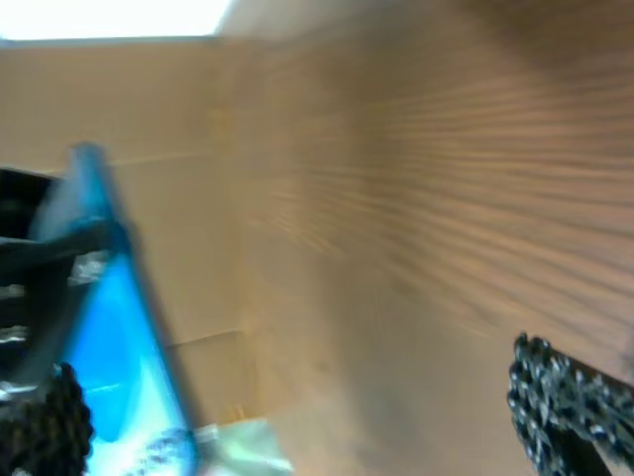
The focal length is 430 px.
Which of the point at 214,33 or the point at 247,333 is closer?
the point at 214,33

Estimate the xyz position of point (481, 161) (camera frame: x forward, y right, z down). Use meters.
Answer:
(0.236, 0.087, -0.041)

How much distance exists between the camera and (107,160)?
765 mm

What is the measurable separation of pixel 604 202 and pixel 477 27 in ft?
0.352

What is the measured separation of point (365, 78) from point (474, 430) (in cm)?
25.5

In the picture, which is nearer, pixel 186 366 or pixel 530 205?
pixel 530 205

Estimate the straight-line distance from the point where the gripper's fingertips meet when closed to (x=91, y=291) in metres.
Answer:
0.112

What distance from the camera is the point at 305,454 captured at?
654 mm

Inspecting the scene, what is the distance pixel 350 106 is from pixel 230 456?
2.949 ft

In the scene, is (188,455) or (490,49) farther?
(490,49)

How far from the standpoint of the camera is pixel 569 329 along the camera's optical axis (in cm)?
20.5

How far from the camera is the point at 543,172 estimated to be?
203 millimetres

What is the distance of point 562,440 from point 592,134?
0.483ft

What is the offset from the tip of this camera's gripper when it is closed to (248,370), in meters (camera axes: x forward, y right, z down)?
(0.848, -0.145, 0.260)

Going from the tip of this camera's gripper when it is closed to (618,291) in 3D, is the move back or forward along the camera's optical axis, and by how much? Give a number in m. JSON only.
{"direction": "forward", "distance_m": 0.087}

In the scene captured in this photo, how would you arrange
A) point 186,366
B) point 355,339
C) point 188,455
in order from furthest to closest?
1. point 186,366
2. point 355,339
3. point 188,455

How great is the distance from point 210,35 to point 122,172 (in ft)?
1.005

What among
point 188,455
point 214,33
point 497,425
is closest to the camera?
point 188,455

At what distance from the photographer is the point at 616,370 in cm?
18.9

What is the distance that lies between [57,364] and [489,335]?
0.223 metres

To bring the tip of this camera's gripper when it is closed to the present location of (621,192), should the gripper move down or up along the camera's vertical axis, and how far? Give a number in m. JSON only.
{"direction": "up", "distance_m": 0.052}

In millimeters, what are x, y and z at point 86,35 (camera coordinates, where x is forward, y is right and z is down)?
(708, -400, -352)

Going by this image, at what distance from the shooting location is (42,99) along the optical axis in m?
0.706

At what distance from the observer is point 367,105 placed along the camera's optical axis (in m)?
0.330

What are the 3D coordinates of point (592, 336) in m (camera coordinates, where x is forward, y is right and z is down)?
(0.196, 0.120, 0.043)

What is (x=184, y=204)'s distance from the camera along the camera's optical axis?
831mm

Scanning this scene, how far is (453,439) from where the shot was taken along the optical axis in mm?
302
